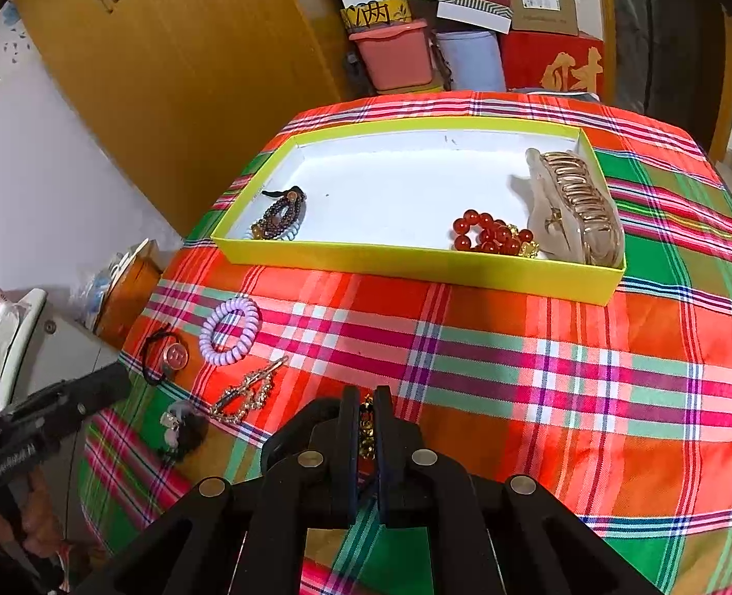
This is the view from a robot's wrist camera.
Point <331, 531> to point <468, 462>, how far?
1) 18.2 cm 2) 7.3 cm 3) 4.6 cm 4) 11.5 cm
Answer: 2) 7.3 cm
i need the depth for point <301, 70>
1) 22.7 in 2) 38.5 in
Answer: 1) 22.7 in
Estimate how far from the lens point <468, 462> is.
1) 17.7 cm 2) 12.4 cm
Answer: 2) 12.4 cm
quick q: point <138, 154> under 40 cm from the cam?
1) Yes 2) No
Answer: 2) No
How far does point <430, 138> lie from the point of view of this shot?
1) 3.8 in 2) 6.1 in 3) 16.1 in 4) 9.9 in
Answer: 4) 9.9 in
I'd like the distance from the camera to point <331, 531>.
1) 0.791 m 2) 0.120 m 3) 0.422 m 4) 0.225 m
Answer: 2) 0.120 m
